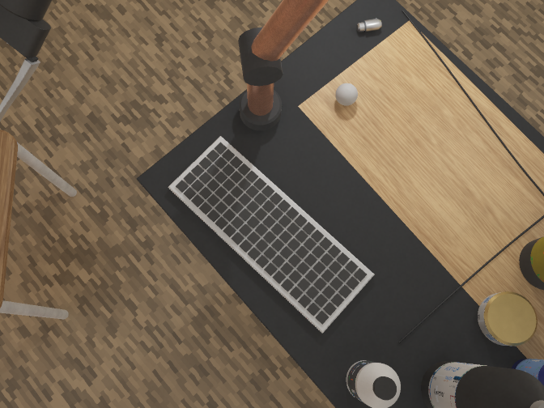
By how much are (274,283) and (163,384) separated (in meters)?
0.84

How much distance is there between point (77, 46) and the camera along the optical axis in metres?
1.81

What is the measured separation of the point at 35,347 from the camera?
157.0cm

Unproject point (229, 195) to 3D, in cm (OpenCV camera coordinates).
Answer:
(-7.3, -1.5, 91.3)

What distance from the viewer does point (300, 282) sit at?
0.88 meters

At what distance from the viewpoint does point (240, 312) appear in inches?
63.29

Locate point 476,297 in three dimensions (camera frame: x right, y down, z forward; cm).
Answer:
(34.1, 15.6, 89.6)

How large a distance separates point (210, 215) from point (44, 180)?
1012 mm

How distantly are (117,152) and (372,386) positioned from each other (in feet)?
4.10

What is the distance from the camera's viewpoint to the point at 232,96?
1.78 meters

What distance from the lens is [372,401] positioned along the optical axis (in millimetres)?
746

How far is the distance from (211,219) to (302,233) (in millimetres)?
155

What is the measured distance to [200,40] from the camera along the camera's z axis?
1.83 metres

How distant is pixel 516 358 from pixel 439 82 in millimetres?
498

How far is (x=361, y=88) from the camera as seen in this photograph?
986mm

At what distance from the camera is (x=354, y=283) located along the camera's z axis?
88.1 centimetres

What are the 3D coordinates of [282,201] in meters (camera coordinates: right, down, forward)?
(0.019, -0.003, 0.912)

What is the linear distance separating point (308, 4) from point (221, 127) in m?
0.36
